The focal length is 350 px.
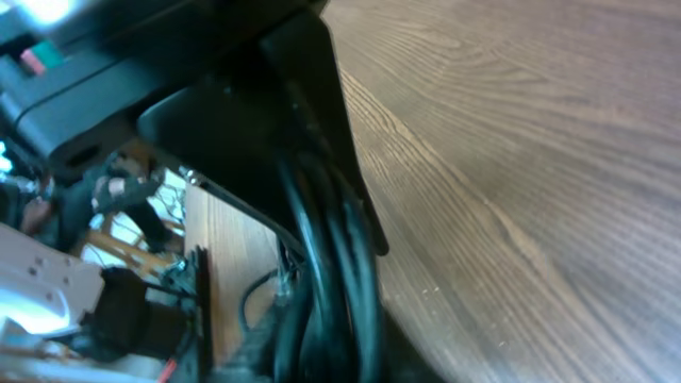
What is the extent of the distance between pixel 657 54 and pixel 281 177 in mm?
348

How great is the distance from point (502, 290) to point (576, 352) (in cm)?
5.8

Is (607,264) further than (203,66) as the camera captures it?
Yes

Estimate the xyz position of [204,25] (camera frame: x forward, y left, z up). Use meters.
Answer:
(0.078, 0.030, 0.038)

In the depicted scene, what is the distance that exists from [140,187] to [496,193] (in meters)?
1.51

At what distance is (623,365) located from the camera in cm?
20.2

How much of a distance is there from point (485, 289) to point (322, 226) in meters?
0.23

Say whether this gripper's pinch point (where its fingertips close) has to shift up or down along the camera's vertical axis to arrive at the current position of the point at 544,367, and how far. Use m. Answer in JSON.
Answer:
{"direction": "down", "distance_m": 0.082}

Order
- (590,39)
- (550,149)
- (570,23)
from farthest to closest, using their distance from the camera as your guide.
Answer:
1. (570,23)
2. (590,39)
3. (550,149)

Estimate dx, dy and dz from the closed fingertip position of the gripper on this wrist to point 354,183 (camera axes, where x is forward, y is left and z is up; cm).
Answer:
(1.0, -0.5, 3.7)

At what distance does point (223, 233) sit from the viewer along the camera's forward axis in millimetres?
563

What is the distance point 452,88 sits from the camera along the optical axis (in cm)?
40.4

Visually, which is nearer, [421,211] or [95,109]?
[95,109]

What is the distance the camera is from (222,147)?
83 millimetres

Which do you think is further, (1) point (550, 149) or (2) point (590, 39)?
(2) point (590, 39)

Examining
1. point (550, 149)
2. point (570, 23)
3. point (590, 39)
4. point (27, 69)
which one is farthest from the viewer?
point (570, 23)

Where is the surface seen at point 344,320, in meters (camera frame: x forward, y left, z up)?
(0.075, -0.001, -0.029)

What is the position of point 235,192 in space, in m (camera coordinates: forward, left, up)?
(0.088, 0.026, -0.001)

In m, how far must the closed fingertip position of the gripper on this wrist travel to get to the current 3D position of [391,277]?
0.24

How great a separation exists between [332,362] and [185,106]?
0.210 ft

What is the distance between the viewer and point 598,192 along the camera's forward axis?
0.26m

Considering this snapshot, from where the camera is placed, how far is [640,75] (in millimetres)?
279

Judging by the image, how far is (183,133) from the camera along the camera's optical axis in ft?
0.26

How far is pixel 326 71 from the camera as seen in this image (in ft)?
0.31

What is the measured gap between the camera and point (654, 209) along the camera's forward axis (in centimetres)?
22.9

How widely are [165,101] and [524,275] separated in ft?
0.88

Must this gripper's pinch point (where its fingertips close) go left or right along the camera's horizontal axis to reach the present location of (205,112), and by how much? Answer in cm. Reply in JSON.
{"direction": "left", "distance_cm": 3.0}
